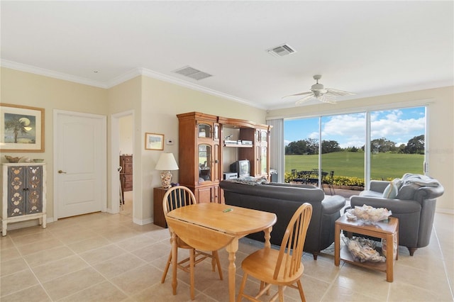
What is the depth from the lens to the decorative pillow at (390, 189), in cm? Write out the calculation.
Edges: (390, 181), (390, 198)
Actual size across the view ~ 22.3 cm
Size in pixels = 198 - 181 = 17 px
Focal length ~ 230 px
Distance from the camera = focal length * actual size / size in pixels = 230 * 22.3 / 17 = 301.7 cm
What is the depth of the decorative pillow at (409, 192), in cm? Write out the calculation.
Edges: (398, 190), (418, 190)
Actual size across the view ~ 23.8 cm
Size in pixels = 418 - 398 = 20 px
Distance from the camera = focal length * actual size / size in pixels = 230 * 23.8 / 20 = 273.7 cm
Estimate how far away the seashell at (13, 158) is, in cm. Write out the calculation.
Edges: (4, 156), (21, 158)
Actual size across the view ~ 25.1 cm
Size in pixels = sqrt((21 - 4)**2 + (158 - 156)**2) = 17 px
Distance from the camera = focal length * actual size / size in pixels = 230 * 25.1 / 17 = 339.6 cm
